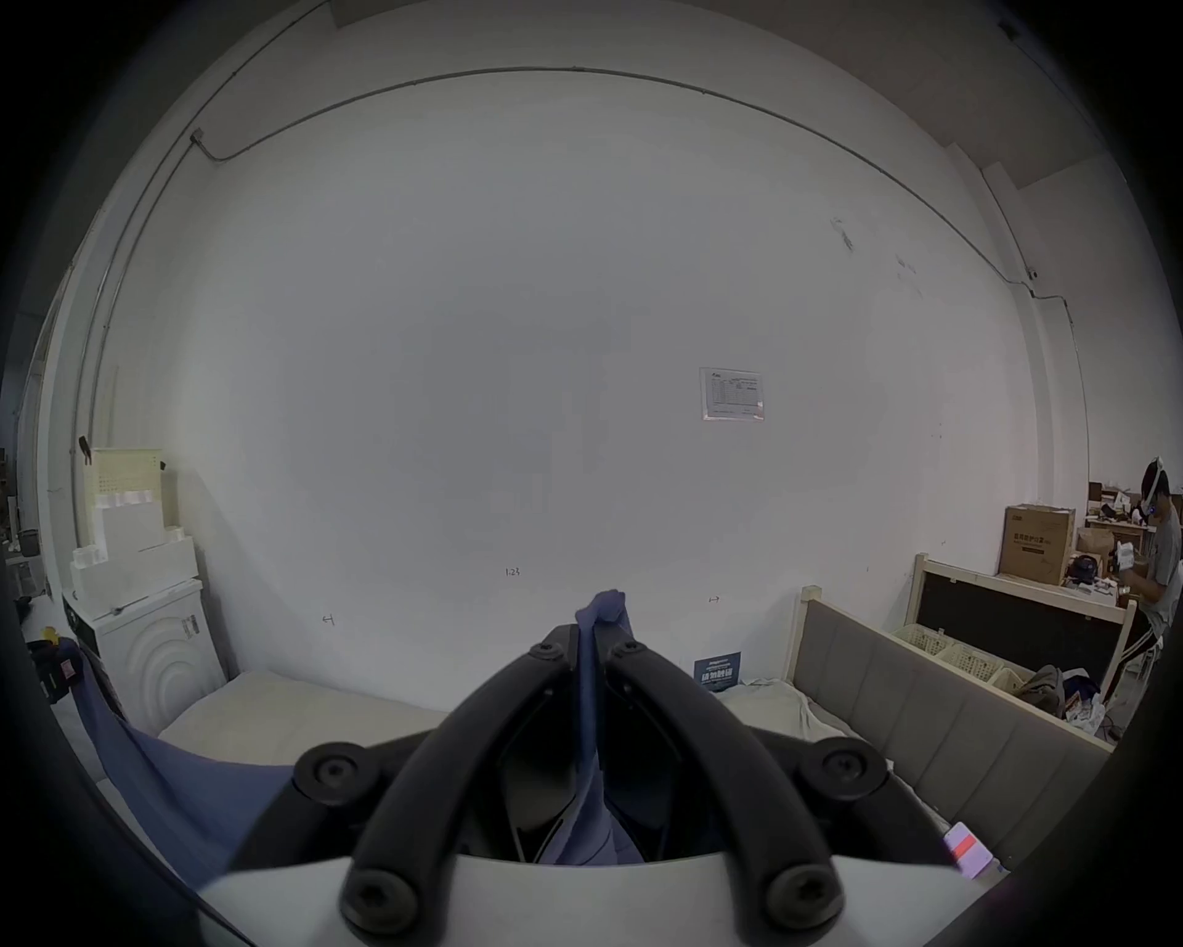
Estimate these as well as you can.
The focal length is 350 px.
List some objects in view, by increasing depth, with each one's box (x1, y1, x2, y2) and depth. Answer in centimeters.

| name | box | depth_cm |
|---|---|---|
| white paper sheet | [700, 368, 764, 420] | 101.9 |
| dark blue sign | [693, 652, 741, 691] | 102.9 |

